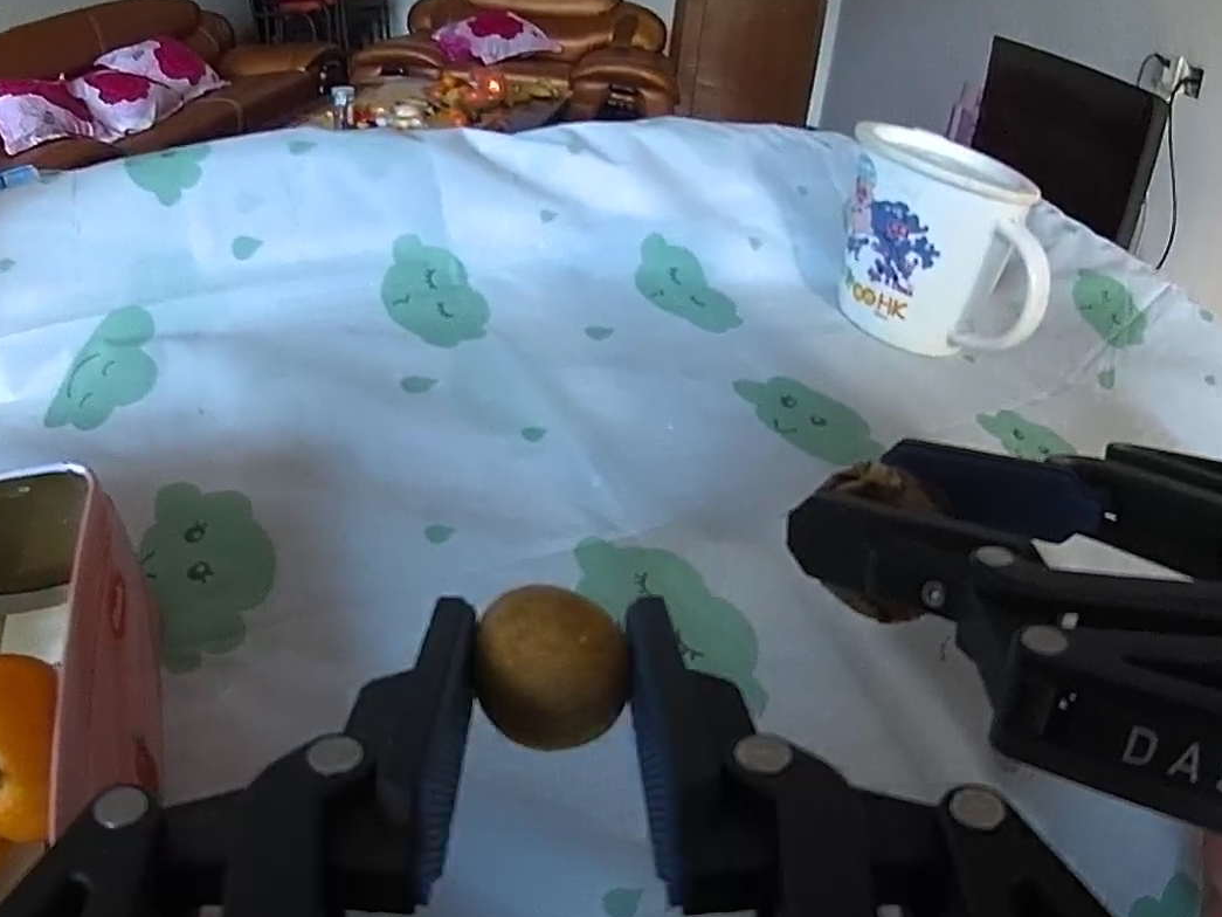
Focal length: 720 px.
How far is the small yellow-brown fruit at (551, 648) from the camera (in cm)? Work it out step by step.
Actual span: about 2.6 cm
Endpoints: (551, 586), (551, 749)
Span in the image = 749 - 586 = 163 px
Depth = focal length * actual span / span in the image = 720 * 2.6 / 163 = 11.5 cm
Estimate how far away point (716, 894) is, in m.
0.065
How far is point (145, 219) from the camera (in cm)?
27.4
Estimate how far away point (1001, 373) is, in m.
0.314
